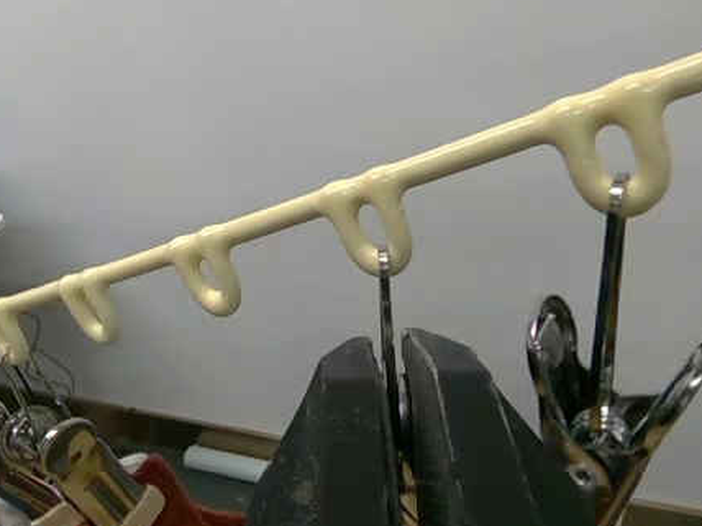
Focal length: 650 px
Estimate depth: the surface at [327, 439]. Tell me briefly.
Close to 70mm.
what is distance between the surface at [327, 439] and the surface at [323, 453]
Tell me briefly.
Roughly 2mm.
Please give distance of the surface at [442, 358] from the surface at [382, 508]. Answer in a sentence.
It's about 29mm.
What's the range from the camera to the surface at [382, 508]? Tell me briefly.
62mm, roughly.
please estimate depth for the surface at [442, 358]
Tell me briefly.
About 87mm from the camera.
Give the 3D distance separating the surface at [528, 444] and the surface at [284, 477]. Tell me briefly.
27mm
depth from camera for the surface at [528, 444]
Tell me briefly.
Roughly 72mm from the viewpoint.
